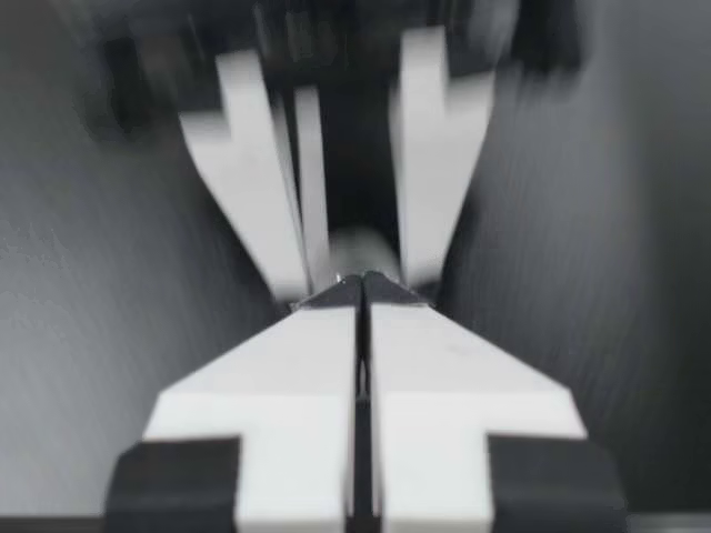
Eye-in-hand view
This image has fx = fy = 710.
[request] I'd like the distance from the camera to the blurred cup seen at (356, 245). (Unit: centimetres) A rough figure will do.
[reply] 27
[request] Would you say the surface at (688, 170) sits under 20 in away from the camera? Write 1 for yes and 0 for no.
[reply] 1
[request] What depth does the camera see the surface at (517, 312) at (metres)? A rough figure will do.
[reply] 0.25
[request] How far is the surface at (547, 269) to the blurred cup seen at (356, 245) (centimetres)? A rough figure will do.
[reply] 7
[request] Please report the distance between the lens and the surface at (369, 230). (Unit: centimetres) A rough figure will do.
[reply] 27
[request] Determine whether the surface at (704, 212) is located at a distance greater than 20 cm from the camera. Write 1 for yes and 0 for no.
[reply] 1
